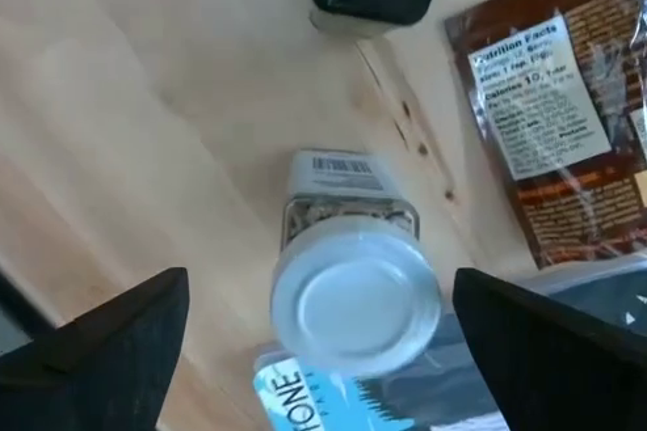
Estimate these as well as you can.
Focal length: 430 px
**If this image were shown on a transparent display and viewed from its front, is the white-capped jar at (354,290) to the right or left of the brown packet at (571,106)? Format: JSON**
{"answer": "left"}

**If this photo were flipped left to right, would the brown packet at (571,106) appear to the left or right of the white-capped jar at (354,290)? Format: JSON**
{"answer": "left"}

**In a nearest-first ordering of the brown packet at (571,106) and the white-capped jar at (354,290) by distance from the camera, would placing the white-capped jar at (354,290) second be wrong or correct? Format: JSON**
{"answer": "wrong"}

